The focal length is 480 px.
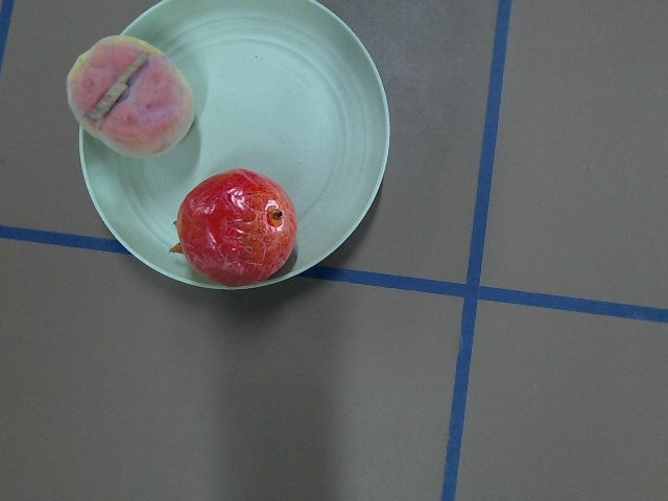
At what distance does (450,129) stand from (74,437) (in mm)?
381

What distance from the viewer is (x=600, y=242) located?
1.209 feet

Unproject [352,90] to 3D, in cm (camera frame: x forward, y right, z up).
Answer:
(36.9, 1.4, 12.1)

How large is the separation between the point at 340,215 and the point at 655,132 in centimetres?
25.3

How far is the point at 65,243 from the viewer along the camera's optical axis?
385 mm

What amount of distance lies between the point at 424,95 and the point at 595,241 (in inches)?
6.84

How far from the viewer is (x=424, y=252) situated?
37.4 cm

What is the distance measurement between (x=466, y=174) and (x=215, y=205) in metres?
0.194

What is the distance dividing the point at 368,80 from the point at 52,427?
363 millimetres

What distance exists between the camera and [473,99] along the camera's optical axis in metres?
0.379

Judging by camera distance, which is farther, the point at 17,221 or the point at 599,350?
the point at 17,221

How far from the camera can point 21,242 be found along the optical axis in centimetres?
38.7

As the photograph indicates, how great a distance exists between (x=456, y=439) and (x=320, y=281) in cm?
15.8

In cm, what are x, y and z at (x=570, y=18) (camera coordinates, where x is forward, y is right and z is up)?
(38.0, 18.7, 18.3)

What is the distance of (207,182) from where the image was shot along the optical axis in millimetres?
317

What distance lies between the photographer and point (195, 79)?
0.383m

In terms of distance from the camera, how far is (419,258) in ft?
1.225

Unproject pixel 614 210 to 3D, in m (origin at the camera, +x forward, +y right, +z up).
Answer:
(0.369, 0.215, 0.030)

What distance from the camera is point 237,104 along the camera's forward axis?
1.253ft
